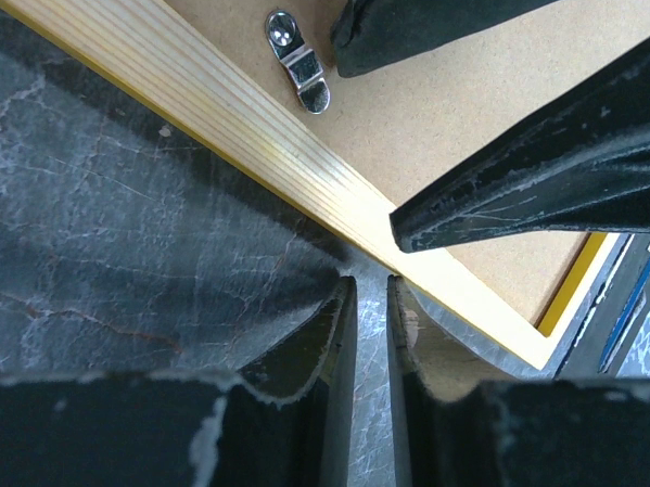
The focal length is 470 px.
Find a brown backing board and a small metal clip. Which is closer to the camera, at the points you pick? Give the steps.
Brown backing board: at (415, 113), depth ≈ 13.3 cm
Small metal clip: at (296, 55), depth ≈ 10.2 cm
Comparison: 10.2 < 13.3
Answer: small metal clip
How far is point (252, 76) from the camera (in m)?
0.098
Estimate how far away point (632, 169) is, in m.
0.071
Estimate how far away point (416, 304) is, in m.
0.115
